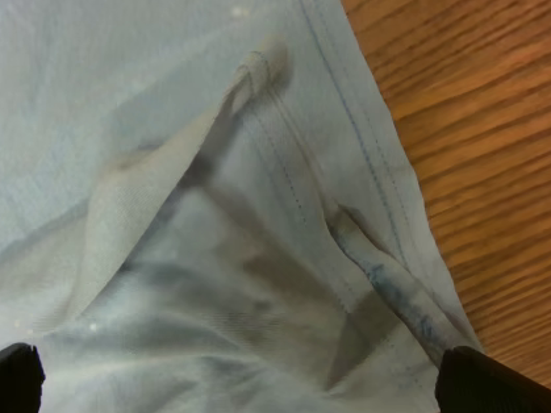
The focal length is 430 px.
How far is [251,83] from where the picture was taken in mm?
173

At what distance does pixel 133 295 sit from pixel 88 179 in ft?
0.180

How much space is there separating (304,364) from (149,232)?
0.089 metres

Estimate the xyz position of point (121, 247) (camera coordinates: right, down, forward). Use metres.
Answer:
(-0.065, 0.017, 0.175)

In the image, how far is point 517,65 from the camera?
171mm

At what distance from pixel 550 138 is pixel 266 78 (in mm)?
114

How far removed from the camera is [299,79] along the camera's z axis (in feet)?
0.566

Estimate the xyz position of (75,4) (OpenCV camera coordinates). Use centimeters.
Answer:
(-8.2, -8.3, 16.8)

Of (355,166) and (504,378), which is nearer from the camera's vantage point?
(504,378)

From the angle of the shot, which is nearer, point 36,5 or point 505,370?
point 505,370

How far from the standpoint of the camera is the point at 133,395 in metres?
0.196

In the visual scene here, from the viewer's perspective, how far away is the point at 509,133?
0.576ft

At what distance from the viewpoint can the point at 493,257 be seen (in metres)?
0.185

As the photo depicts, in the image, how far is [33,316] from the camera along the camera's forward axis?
0.631ft

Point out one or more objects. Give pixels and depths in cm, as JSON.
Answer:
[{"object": "hem", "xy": [375, 142], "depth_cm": 17.6}]

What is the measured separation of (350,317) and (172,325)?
78 millimetres

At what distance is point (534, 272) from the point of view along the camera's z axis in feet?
0.610

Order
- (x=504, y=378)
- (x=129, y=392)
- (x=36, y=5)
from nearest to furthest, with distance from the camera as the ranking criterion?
(x=504, y=378) → (x=36, y=5) → (x=129, y=392)
